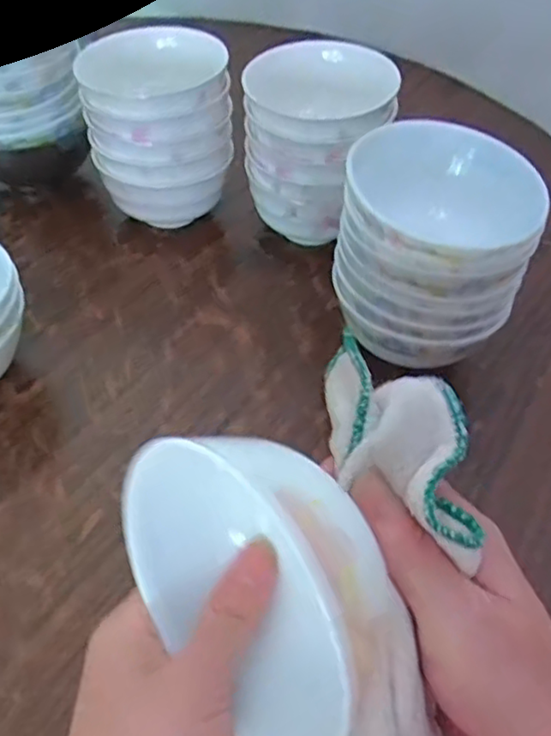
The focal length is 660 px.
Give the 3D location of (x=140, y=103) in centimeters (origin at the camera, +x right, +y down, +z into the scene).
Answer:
(-9.0, -17.6, 43.5)

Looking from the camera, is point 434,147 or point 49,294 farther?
point 49,294

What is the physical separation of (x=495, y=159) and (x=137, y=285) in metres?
0.256

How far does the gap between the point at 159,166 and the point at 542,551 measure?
34.7cm

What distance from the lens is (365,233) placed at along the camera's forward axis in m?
0.357

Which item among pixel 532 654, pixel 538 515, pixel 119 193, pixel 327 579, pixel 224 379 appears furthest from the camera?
pixel 119 193

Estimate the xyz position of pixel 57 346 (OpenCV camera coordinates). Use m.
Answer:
(-0.144, -0.014, 0.435)

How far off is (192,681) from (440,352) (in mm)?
235

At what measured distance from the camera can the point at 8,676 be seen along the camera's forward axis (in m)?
0.301

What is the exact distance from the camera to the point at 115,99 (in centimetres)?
43.5

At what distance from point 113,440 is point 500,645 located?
9.65 inches

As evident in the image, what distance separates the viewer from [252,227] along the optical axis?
0.541m

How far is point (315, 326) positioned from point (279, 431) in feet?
0.300

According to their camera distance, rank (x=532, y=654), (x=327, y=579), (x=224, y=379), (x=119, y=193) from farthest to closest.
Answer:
(x=119, y=193)
(x=224, y=379)
(x=532, y=654)
(x=327, y=579)

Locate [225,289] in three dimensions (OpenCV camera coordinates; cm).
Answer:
(-3.7, -5.8, 48.4)

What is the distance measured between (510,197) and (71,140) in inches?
13.66

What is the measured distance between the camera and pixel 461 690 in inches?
8.61

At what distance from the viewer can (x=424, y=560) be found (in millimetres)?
225

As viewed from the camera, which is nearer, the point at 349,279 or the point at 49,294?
the point at 349,279

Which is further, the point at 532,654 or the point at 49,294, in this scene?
the point at 49,294

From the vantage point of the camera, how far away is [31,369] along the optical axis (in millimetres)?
422

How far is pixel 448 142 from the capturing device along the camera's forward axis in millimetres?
388

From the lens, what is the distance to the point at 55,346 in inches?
17.12
